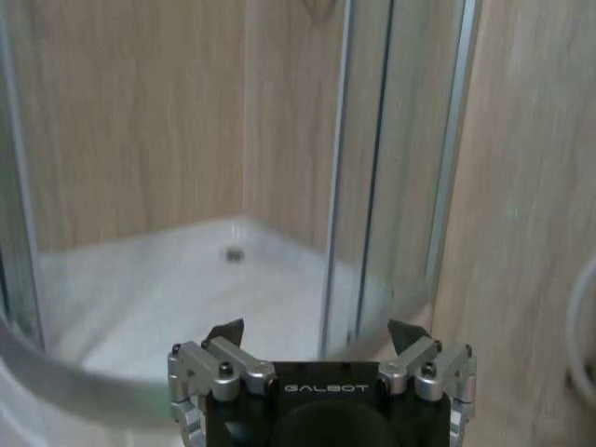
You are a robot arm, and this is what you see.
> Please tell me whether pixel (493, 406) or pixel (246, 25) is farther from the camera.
pixel (246, 25)
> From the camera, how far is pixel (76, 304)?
approximately 26.9 in
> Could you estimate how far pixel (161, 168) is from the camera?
approximately 41.1 in
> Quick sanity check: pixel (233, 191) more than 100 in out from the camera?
no
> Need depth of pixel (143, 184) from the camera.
approximately 39.9 in
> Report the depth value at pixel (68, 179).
approximately 33.7 in
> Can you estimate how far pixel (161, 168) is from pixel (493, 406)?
approximately 44.0 in
